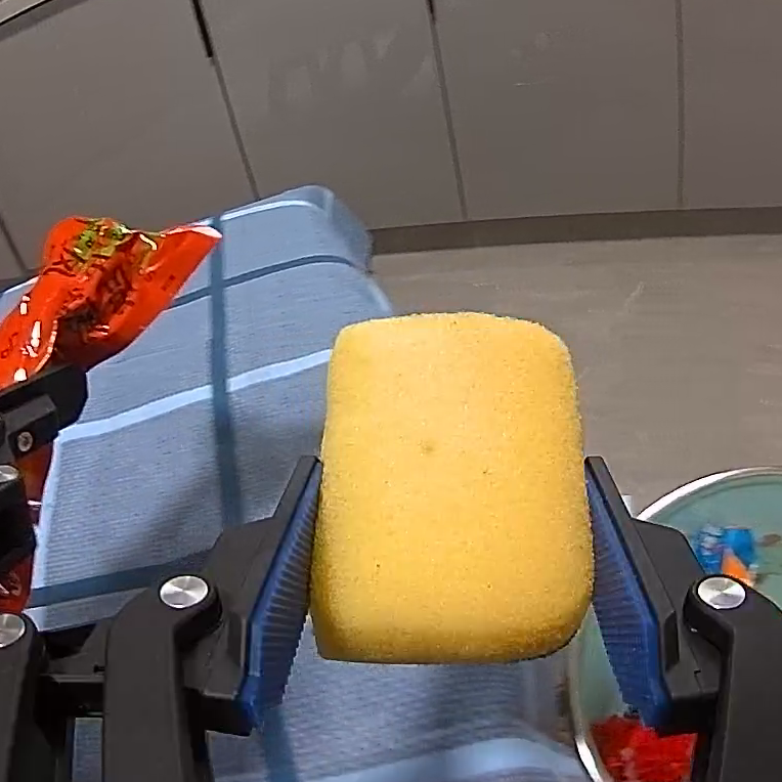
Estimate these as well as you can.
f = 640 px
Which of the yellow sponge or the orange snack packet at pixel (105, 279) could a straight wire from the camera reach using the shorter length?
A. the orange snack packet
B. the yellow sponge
B
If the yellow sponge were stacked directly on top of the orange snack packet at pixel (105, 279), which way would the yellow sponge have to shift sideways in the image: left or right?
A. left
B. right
A
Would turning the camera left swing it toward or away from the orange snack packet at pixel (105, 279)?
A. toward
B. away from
A
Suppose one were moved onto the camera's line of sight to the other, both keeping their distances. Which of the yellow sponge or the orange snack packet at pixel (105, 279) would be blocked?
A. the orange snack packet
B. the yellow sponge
A
